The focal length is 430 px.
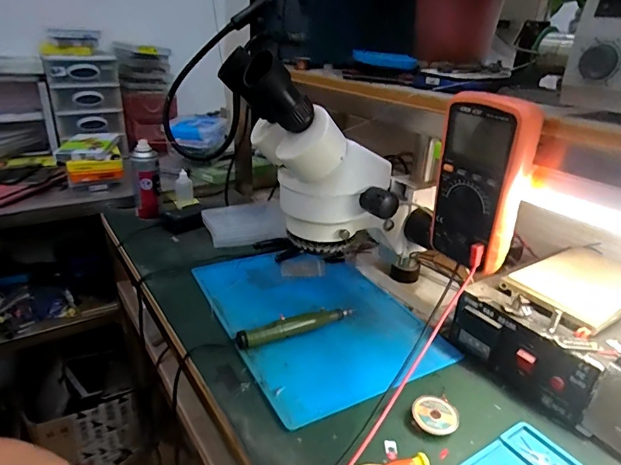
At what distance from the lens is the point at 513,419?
458 millimetres

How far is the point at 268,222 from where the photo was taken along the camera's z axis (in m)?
0.82

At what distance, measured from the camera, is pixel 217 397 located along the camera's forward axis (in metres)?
0.47

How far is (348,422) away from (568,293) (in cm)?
29.0

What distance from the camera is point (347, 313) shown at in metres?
0.60

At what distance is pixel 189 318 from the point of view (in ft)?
1.99

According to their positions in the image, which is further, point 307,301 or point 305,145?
point 307,301

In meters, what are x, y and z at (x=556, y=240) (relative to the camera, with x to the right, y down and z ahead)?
(0.449, 0.014, 0.793)

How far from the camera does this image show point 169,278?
0.67m

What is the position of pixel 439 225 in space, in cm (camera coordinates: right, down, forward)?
(14.8, -0.8, 49.6)

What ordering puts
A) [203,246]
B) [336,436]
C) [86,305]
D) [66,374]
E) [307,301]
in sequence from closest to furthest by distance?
[336,436] < [307,301] < [203,246] < [86,305] < [66,374]

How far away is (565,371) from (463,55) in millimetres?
532

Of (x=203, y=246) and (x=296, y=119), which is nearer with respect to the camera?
(x=296, y=119)

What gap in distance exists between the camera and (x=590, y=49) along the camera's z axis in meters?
0.37

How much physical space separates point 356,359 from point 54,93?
3.106 feet

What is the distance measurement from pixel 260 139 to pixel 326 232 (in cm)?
13.2

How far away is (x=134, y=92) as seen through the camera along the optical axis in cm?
109.8

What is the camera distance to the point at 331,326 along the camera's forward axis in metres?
0.59

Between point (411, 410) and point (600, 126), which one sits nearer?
point (600, 126)

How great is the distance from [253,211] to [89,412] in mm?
715

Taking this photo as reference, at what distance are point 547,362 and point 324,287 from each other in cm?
31.8

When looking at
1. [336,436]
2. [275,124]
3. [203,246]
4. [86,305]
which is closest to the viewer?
[336,436]

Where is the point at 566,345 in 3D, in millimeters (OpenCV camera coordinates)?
(255, 112, 431)
